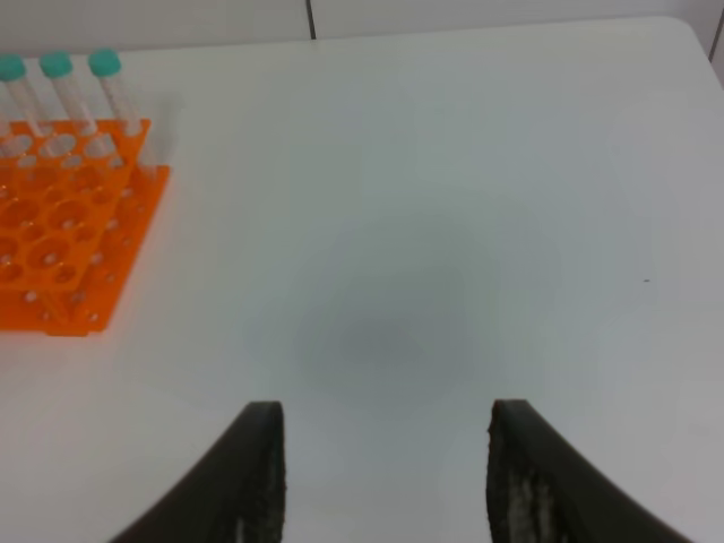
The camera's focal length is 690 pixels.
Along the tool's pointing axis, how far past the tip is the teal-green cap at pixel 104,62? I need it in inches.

Close to 15.4 inches.

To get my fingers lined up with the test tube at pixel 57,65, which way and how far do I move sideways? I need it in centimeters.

Roughly 19.9 centimeters left.

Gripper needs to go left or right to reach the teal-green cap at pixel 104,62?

Left!

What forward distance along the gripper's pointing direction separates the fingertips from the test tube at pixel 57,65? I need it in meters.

0.397 meters forward.

